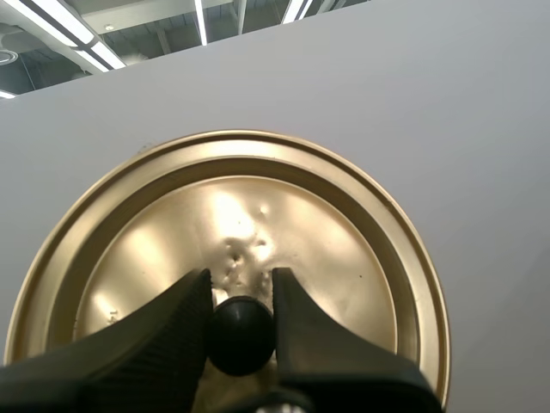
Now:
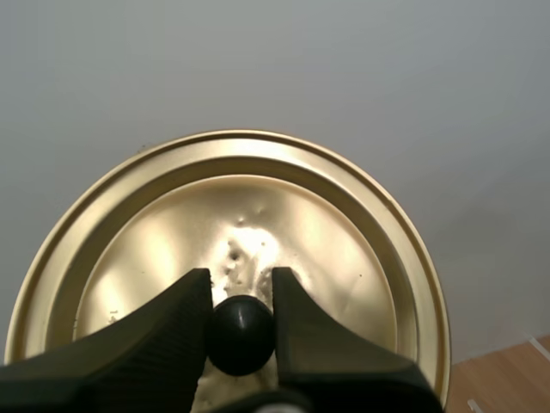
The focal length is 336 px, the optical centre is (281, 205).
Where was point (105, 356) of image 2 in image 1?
on the gripper
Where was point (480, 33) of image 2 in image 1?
[444, 222]
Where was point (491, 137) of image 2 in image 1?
[480, 284]
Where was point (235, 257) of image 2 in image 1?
moved
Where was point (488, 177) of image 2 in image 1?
[490, 314]
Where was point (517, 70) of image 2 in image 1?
[482, 238]
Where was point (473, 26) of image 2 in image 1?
[438, 219]
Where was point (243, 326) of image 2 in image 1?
moved
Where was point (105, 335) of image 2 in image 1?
on the gripper
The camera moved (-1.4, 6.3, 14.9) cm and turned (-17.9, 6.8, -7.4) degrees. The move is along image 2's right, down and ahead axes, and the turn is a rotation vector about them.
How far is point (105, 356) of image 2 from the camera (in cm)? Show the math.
Match in image 1: it moves with the camera, so can't triangulate
Depth ~ 6.3 cm
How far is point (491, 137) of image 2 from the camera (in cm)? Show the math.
Match in image 1: (480, 284)
Lens distortion: small
With the camera's turn undone = (480, 284) rotated by (17.9, -6.8, 7.4) degrees = (420, 197)
Disparity in x = 420 - 491 = -71 px
Pixels from centre = 420 - 281 = 139 px
Depth = (focal length * move right - pixels from centre * move ahead) / disparity = (336 * (-1.4) - 139 * 14.9) / (-71) = (-470.4 - 2071.1) / (-71) = -2541.5 / (-71) = 35.8 cm
